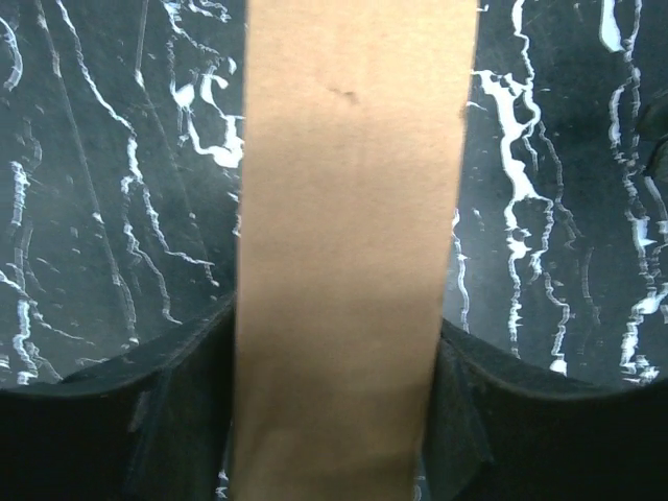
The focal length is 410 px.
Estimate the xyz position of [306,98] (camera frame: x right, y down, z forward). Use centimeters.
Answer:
(-0.4, -3.4, 9.1)

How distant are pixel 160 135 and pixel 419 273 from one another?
0.14 meters

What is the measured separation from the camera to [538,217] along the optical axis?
198 mm

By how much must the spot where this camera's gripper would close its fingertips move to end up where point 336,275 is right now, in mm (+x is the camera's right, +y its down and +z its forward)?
(4, -14, -53)

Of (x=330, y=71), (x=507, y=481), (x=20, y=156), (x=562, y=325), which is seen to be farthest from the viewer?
(x=562, y=325)

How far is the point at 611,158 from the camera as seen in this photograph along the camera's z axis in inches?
7.72

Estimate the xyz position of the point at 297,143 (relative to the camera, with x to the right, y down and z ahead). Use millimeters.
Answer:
(-6, -25, 92)

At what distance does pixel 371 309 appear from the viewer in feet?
0.32

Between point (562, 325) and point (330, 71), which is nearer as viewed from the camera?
point (330, 71)

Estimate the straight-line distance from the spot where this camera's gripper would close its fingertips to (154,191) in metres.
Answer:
0.09

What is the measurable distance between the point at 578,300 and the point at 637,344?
0.04 metres

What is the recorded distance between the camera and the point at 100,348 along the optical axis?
7.56 inches

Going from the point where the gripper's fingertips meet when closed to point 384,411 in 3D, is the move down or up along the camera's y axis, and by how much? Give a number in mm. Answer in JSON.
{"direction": "down", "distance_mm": 21}

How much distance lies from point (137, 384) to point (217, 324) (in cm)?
4.5

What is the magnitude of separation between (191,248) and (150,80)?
7.4 centimetres

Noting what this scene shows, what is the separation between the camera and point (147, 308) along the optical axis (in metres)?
0.19

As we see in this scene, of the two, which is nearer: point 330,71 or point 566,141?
point 330,71

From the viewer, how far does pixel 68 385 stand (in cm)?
6.5

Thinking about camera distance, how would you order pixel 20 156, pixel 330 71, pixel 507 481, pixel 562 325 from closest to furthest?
1. pixel 507 481
2. pixel 330 71
3. pixel 20 156
4. pixel 562 325

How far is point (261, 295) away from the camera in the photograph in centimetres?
9.8

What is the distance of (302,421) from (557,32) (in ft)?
0.65

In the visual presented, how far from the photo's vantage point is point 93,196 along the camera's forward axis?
18.0 centimetres

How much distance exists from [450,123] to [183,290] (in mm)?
144

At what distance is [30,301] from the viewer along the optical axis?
18.5cm

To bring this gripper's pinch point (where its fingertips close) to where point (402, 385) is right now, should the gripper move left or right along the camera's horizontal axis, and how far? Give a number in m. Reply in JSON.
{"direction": "right", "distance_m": 0.021}

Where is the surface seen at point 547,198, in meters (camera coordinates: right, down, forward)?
(0.107, -0.026, 0.197)
